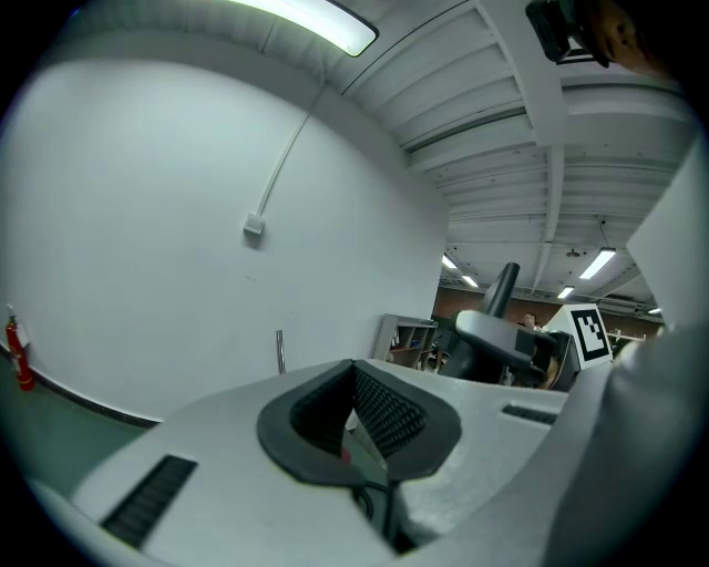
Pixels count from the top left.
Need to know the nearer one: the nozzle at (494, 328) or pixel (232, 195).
the nozzle at (494, 328)
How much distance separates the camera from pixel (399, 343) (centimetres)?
143 centimetres
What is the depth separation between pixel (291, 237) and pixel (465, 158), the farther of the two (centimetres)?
34 centimetres
